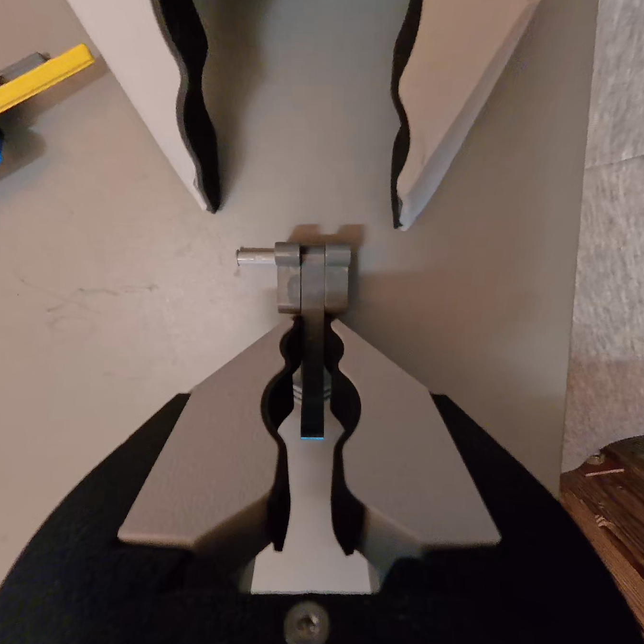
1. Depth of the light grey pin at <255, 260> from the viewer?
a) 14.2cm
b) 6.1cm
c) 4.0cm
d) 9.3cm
a) 14.2cm
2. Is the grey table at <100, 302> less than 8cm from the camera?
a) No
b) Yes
a) No
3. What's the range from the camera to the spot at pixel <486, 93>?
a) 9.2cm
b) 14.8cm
a) 9.2cm
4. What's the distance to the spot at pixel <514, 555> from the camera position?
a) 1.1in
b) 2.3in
b) 2.3in
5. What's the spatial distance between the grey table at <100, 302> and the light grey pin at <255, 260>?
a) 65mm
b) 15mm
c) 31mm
a) 65mm
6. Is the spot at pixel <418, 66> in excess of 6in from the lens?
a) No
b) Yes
a) No
